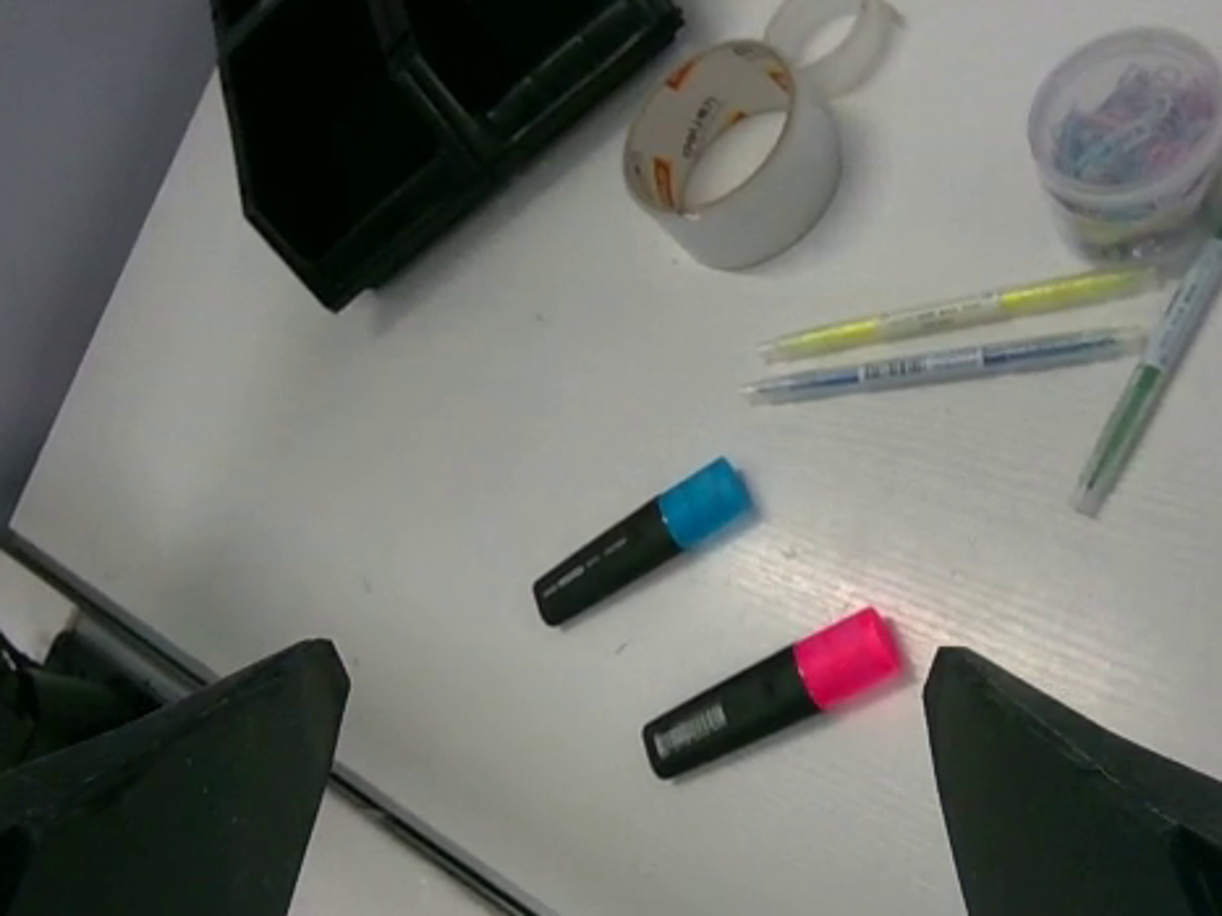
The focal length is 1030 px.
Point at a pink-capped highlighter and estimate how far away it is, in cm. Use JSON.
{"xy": [841, 660], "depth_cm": 36.0}
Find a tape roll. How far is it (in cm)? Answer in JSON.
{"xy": [736, 82], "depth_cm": 45.0}
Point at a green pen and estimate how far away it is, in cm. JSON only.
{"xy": [1189, 304], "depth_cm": 33.8}
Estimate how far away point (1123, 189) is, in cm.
32.3
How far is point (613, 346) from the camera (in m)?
0.477
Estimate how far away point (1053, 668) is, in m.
0.337
